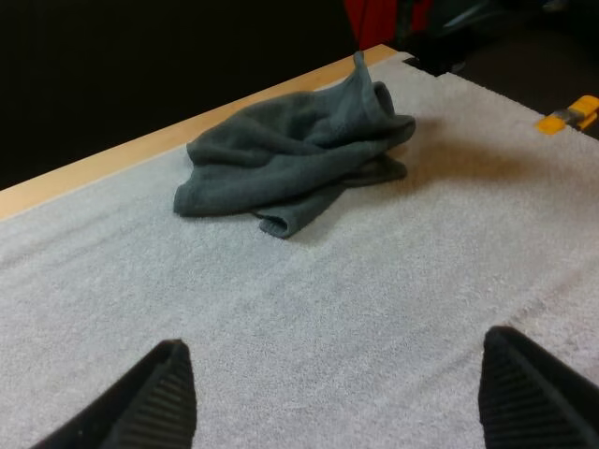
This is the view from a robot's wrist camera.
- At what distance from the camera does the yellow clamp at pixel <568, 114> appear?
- 730 millimeters.
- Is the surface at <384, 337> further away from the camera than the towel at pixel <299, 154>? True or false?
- False.
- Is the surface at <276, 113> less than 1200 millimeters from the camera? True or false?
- True.
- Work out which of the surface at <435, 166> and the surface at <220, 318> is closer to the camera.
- The surface at <220, 318>.
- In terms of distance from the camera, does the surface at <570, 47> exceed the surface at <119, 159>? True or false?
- True.
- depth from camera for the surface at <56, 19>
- 870 millimeters.
